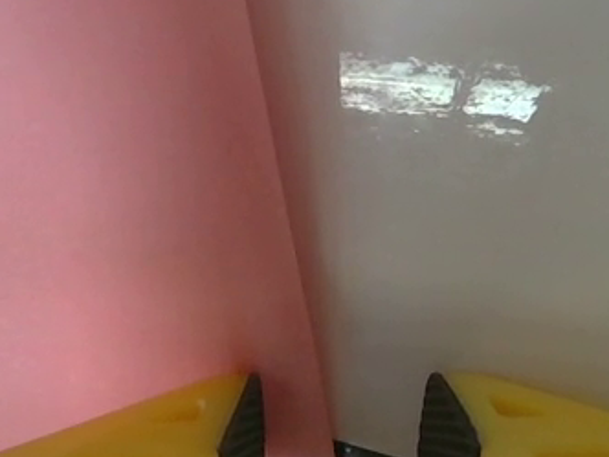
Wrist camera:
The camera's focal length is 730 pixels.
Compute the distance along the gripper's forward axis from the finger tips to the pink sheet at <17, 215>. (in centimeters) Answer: 2.1cm
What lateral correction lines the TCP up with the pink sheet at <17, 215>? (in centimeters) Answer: left by 4.8cm
